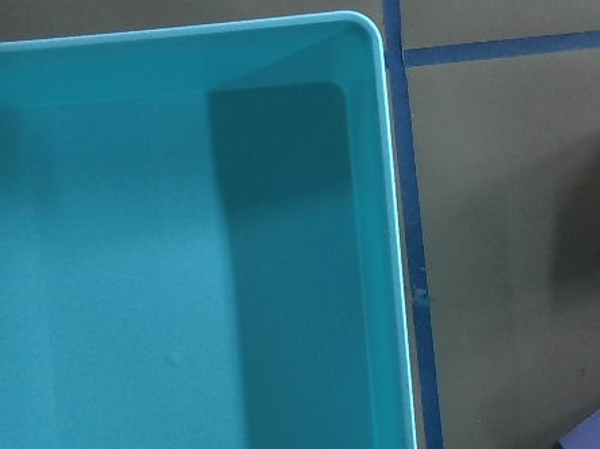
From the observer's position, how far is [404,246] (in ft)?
1.183

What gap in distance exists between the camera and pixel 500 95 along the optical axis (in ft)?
1.161

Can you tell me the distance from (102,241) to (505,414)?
0.823ft

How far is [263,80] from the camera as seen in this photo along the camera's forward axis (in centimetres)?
33.9

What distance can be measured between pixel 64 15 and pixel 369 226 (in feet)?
0.689

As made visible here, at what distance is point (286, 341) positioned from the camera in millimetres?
363

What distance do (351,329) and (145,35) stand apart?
19.7 cm

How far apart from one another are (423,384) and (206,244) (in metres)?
0.148

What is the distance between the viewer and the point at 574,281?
1.176 feet

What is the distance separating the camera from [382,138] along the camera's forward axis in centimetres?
25.7

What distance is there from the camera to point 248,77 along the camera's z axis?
33.3 cm

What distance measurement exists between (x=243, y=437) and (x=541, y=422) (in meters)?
0.171

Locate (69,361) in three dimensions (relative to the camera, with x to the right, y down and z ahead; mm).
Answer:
(-131, 78, 366)

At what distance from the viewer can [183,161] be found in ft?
1.176

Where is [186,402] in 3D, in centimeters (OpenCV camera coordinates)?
(-6.5, 10.1, 36.6)

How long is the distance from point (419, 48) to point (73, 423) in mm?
292

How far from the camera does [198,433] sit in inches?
14.43

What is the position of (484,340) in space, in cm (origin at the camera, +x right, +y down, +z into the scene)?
(10.5, 6.6, 36.2)
